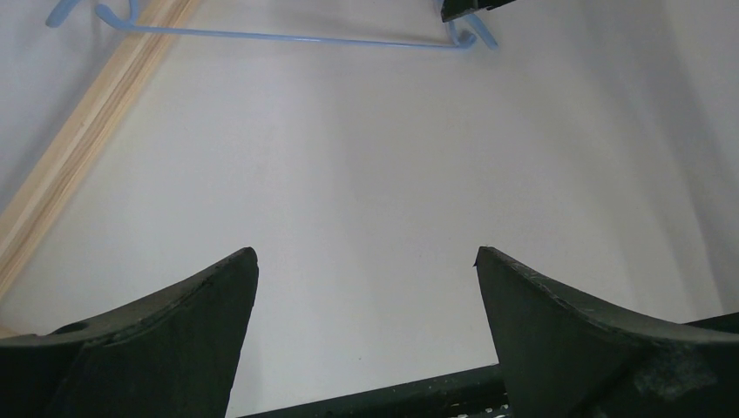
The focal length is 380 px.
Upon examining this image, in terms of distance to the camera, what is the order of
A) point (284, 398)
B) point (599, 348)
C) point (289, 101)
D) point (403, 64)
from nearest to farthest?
point (599, 348) → point (284, 398) → point (289, 101) → point (403, 64)

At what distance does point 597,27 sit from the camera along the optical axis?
1.526 ft

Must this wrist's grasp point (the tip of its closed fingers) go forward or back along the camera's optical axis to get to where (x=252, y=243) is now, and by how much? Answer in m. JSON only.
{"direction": "forward", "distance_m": 0.215}

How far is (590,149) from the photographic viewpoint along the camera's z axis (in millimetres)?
439

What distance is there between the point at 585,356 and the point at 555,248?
37.6 centimetres

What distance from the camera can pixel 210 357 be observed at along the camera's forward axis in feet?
0.343

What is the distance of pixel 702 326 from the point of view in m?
0.435

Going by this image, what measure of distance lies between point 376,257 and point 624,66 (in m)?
0.394

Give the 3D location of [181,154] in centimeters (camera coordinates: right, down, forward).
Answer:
(-18.6, -5.5, 36.5)

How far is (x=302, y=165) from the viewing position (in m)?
0.383

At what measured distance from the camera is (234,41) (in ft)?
1.277

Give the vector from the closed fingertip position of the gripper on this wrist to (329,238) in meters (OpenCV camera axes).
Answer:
(-0.040, 0.010, 0.228)

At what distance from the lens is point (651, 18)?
0.481 metres

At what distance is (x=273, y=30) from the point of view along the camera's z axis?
0.398 meters

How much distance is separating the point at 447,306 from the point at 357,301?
0.308 ft

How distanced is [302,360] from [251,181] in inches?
7.12

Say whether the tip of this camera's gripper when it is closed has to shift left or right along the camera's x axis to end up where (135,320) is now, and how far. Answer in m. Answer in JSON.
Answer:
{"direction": "left", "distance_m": 0.049}

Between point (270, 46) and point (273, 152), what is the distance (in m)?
0.116

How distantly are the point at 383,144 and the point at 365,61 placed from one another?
0.312ft

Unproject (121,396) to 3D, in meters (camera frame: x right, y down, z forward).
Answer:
(-0.046, 0.034, 0.068)

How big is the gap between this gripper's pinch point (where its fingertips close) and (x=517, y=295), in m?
0.060

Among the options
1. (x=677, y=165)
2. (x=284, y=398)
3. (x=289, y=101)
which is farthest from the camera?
(x=677, y=165)

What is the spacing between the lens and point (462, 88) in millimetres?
423

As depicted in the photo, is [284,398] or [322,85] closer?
[284,398]

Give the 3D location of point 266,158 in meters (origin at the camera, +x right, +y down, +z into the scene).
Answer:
(-0.106, -0.053, 0.378)

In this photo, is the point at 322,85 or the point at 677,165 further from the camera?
the point at 677,165

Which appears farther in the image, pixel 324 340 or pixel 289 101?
pixel 289 101
